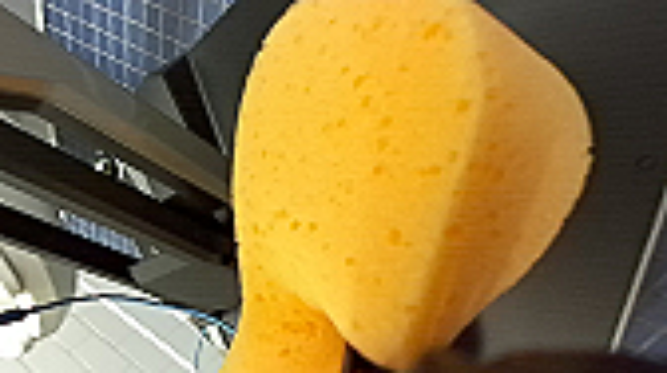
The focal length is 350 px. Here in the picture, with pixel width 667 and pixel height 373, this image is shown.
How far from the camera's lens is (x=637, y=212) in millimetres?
223

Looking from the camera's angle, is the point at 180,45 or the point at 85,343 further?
the point at 85,343

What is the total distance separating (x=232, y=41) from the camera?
40.5 centimetres

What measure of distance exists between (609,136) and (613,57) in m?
0.048

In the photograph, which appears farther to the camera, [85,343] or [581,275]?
[85,343]

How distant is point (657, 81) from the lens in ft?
0.668

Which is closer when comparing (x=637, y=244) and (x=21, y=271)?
(x=637, y=244)

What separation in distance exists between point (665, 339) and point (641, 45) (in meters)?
0.569

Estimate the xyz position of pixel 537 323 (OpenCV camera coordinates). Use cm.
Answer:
(16.9, 10.6, 27.2)

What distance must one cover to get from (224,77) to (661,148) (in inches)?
16.00

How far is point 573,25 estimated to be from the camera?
21.4 centimetres

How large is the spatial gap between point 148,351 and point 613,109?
1.128 m

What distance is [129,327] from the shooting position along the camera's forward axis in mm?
1005

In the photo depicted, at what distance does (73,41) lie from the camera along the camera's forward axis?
2.873 feet

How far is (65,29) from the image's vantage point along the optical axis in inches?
34.36

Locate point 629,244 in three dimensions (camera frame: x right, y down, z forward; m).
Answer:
(0.204, 0.036, 0.230)

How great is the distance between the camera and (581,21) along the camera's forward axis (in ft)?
0.694
